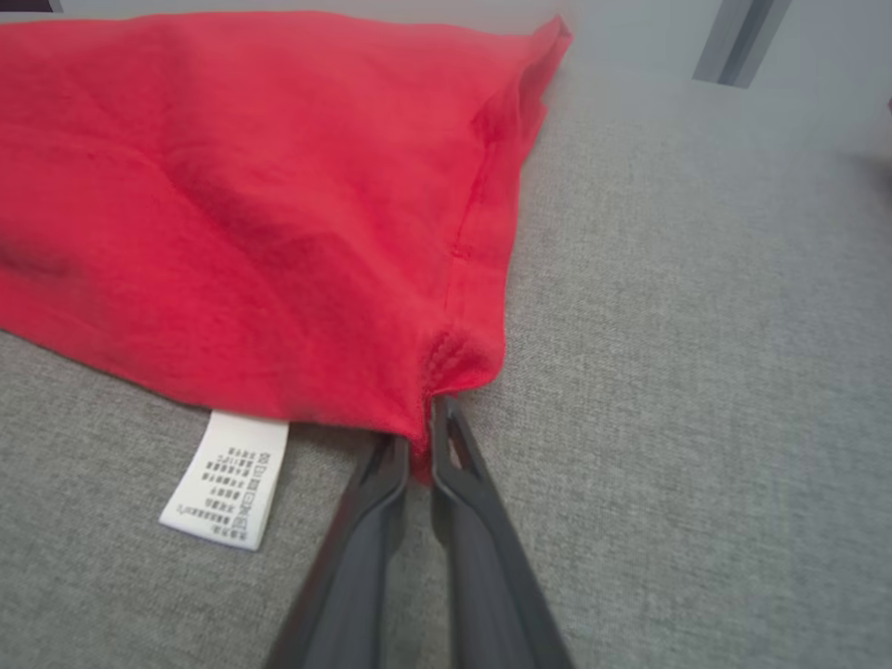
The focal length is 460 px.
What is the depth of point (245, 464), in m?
0.113
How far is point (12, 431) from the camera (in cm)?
12.1
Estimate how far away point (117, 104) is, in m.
0.161
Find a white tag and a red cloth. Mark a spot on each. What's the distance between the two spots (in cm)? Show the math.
White tag: at (216, 509), depth ≈ 10.8 cm
Red cloth: at (201, 191), depth ≈ 14.2 cm
Offset across the image ≈ 8.7 cm
Depth offset = 14.2 − 10.8 = 3.4 cm
Straight-line distance = √(offset across the image² + depth offset²) = √(8.7² + 3.4²) = 9.3 cm
